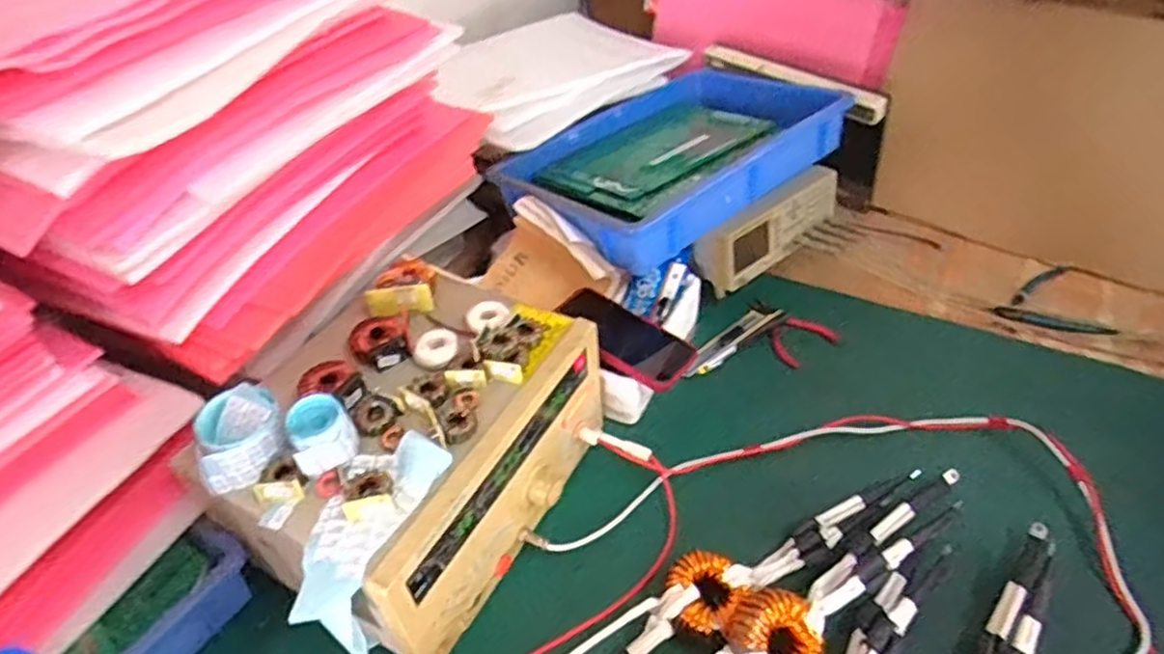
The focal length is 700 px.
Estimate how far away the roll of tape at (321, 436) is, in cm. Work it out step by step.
Endpoints: (302, 397), (337, 468)
Actual span ≈ 6.5 cm
Apparent span = √((337 − 302)² + (468 − 397)²) = 79 px
Depth = focal length × actual span ÷ apparent span = 700 × 6.5 ÷ 79 = 57.6 cm
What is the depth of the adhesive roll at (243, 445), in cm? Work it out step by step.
Endpoints: (240, 383), (240, 490)
Actual span ≈ 9.0 cm
Apparent span = 490 − 383 = 107 px
Depth = focal length × actual span ÷ apparent span = 700 × 9.0 ÷ 107 = 58.9 cm
